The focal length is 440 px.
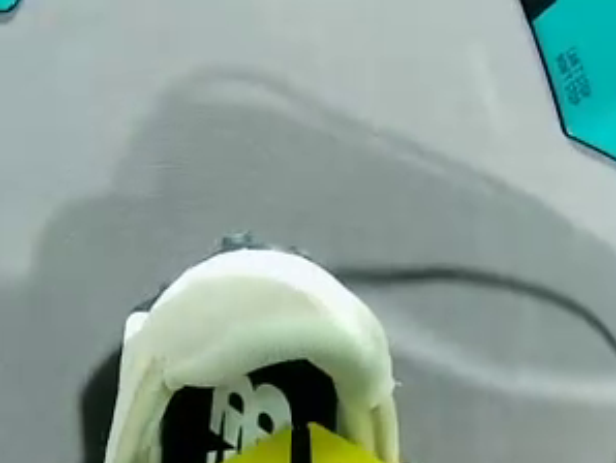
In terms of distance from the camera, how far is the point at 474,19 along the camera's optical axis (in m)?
0.31

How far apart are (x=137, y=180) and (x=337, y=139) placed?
0.347 ft

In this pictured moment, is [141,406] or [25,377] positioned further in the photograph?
[25,377]

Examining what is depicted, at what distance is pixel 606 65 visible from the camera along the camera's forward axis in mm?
259

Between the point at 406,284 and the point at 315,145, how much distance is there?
8.5 cm

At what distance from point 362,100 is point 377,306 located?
0.12 m

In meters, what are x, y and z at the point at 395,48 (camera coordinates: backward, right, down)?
(-0.268, 0.058, -0.121)

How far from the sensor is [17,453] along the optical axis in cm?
14.0

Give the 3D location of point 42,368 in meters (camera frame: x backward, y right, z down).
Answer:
(-0.156, -0.114, 0.056)

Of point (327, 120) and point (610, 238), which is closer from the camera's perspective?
point (327, 120)

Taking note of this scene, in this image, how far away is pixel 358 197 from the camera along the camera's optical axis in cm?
22.5

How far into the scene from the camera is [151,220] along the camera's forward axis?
18.9 centimetres

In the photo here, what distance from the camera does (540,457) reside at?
0.22 m

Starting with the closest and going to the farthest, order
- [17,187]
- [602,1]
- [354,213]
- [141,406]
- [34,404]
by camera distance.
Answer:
[141,406] < [34,404] < [17,187] < [354,213] < [602,1]

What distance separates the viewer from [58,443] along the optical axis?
0.15 metres

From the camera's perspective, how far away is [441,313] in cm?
22.1

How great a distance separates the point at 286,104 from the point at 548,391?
0.762 ft

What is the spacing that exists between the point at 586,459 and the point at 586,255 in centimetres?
14.8

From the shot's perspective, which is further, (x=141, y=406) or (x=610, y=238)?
(x=610, y=238)

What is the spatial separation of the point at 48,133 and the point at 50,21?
0.259 feet

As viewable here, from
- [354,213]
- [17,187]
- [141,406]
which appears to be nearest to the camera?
[141,406]

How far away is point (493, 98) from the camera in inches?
11.24

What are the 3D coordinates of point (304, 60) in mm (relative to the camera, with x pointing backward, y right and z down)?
(-242, -2, -99)
